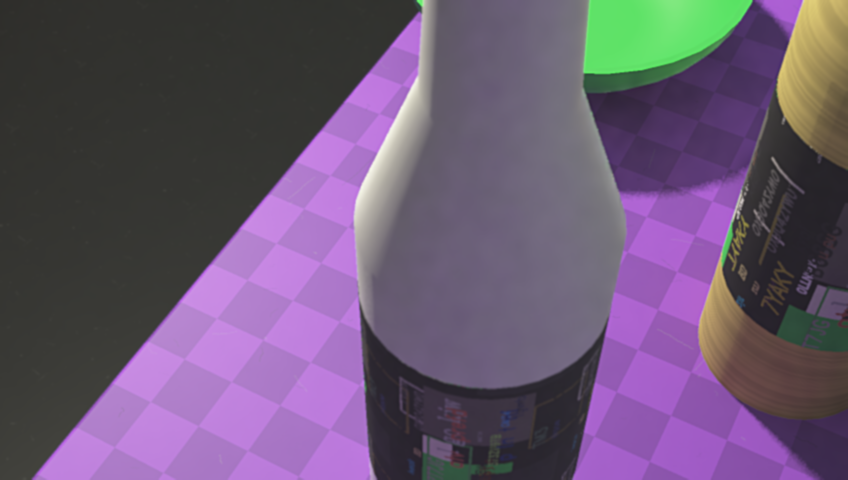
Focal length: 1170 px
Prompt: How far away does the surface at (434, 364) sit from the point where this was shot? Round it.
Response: Looks like 10 inches.

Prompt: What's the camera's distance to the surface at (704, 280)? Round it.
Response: Roughly 17 inches.

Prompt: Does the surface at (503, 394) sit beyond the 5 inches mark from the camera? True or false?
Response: true

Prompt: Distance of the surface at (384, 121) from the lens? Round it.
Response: Roughly 19 inches.

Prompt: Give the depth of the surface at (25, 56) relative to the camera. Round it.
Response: The camera is 74 inches from the surface at (25, 56).

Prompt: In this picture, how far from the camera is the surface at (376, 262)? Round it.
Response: I'd say 10 inches.

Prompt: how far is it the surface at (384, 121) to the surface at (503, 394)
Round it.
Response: They're about 9 inches apart.

